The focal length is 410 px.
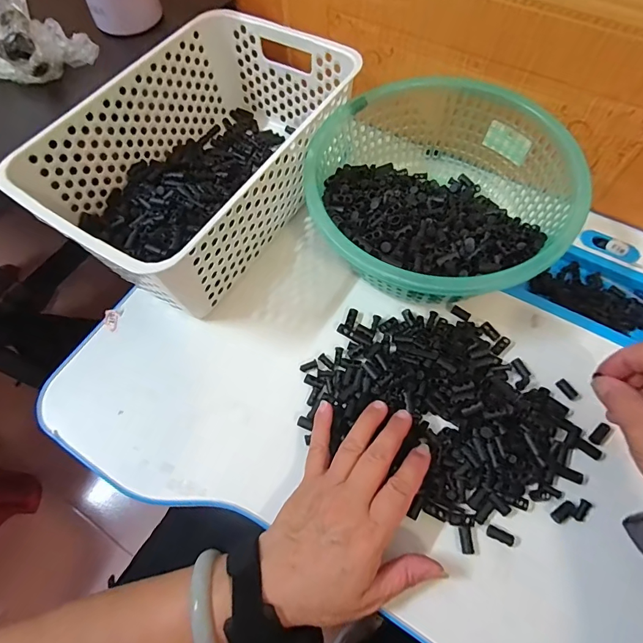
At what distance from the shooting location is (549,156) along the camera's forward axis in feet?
1.257

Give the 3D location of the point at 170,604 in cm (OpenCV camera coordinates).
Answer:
(-10.6, 19.9, 29.4)

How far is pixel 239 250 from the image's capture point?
15.05 inches

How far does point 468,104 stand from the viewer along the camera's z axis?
0.422 metres

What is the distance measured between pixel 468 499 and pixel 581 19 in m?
0.397

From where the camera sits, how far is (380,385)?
0.358 metres

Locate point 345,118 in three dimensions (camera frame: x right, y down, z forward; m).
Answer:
(0.024, -0.200, 0.405)

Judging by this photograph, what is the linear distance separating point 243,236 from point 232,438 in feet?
0.586

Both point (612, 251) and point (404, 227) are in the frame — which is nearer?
point (404, 227)

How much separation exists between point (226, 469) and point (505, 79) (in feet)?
1.455

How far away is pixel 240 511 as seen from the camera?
0.332m

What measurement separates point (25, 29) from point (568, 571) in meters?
0.672

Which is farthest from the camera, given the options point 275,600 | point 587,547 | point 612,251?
point 612,251

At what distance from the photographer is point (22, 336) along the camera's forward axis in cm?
58.6

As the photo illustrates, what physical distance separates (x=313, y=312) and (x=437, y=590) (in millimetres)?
246

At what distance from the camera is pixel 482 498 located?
323mm

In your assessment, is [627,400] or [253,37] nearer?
[627,400]

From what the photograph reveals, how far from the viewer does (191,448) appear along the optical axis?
1.158 ft

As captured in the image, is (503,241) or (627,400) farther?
(503,241)

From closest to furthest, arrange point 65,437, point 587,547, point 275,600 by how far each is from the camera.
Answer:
point 275,600, point 587,547, point 65,437

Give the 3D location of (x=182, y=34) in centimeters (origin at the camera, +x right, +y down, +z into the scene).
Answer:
(-15.1, -31.1, 44.2)

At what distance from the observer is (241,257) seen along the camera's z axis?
0.395 metres

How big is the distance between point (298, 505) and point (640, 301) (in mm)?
381
